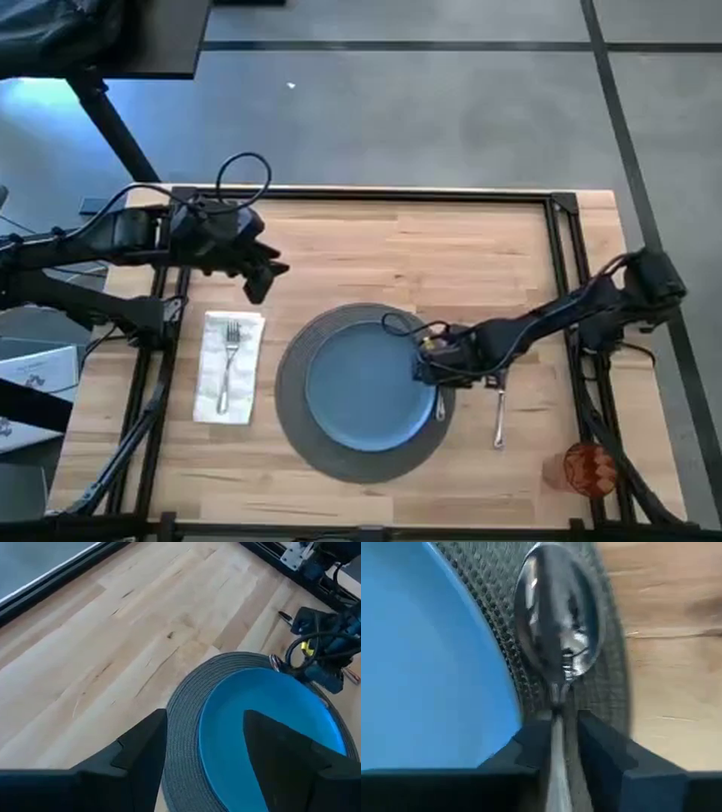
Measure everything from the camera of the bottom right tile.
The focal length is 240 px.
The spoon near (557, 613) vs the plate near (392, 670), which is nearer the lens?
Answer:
spoon
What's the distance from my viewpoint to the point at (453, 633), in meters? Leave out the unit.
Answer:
0.110
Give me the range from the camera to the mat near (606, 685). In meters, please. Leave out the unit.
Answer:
0.101
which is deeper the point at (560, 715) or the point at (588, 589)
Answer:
point at (560, 715)
